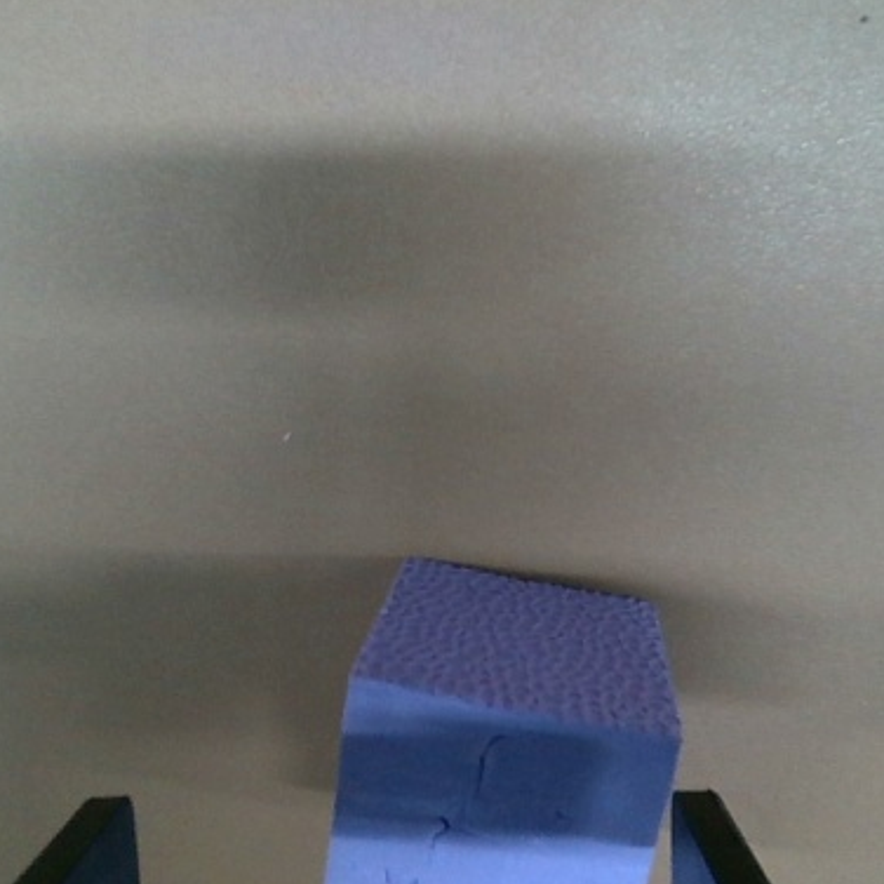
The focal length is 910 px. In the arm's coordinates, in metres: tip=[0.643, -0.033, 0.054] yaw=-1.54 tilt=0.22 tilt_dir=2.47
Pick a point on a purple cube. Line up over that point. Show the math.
Purple cube: at (506, 781)
Spot straight below the gripper: (410, 794)
Offset right in the picture ~ 0.017 m
Offset up in the picture ~ 0.004 m
Picture right, in the arm's axes = (cos(yaw), sin(yaw)) = (cos(-1.54), sin(-1.54)) = (0.031, -1.000)
Picture up, in the arm's axes = (-sin(yaw), cos(yaw)) = (1.000, 0.031)
Move = offset right * picture right + offset up * picture up = 0.017 * (0.031, -1.000) + 0.004 * (1.000, 0.031) = (0.005, -0.017) m
New position = tip + move = (0.643, -0.033) + (0.005, -0.017) = (0.648, -0.050) m
Distance to move = sqrt(0.005**2 + (-0.017)**2) = 0.018 m
Lined up before the move (within 0.02 m)? 0.018 < 0.02, so yes
